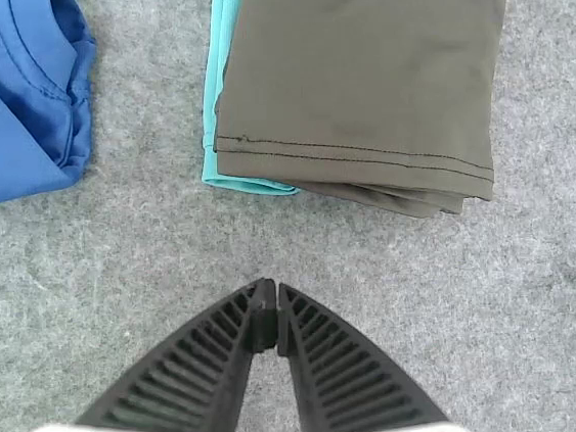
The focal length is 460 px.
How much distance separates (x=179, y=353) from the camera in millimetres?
97

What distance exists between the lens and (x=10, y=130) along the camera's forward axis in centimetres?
22.2

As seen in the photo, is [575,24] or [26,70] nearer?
[26,70]

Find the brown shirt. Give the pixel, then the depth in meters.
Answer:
[362, 65], 0.240 meters

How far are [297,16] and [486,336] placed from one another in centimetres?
22.2

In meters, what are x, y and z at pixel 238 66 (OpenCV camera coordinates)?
(-0.024, -0.072, 0.226)

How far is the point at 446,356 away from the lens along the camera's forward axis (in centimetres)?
28.2

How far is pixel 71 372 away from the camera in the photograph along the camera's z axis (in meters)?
0.239

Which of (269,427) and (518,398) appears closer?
(269,427)

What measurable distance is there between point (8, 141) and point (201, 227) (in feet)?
0.323

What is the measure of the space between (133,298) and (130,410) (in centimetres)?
17.5

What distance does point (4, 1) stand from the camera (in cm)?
20.8

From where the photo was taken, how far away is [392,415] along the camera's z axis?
82mm

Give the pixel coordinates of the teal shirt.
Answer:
[215,76]

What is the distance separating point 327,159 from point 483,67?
110 mm

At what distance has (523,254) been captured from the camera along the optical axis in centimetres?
29.9

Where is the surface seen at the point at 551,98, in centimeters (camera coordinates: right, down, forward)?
(18.3, -8.2, 31.4)

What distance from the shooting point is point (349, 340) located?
4.08 inches

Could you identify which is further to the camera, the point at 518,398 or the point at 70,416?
the point at 518,398
